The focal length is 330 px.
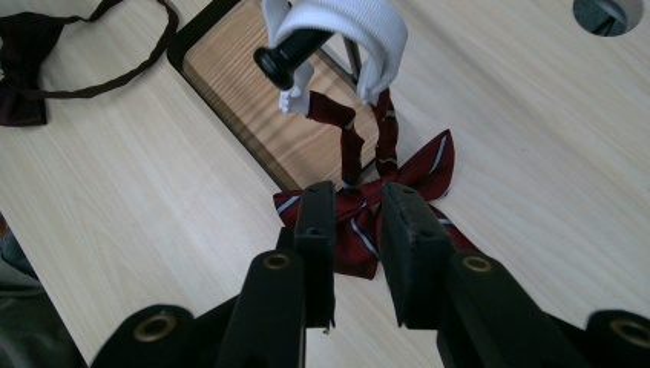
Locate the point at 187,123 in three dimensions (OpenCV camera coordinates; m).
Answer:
(-0.124, -0.055, 0.303)

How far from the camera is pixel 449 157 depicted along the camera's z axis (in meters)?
0.241

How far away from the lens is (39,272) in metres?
0.304

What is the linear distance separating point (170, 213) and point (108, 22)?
211 millimetres

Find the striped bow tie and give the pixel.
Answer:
[361,223]

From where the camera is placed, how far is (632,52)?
0.253 m

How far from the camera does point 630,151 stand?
243 mm

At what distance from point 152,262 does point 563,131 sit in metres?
0.351

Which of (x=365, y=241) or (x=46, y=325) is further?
(x=46, y=325)

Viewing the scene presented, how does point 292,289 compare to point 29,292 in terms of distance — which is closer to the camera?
point 292,289

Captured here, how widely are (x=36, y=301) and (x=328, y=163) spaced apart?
14.26 inches

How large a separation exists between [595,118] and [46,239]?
1.569ft

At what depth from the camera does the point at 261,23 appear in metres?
0.297

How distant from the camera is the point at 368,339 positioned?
0.253 meters

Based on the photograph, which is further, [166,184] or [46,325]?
[46,325]

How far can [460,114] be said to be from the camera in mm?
266

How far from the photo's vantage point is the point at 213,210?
0.287 m

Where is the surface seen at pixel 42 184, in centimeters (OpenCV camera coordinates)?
(-27.2, 0.1, 31.8)
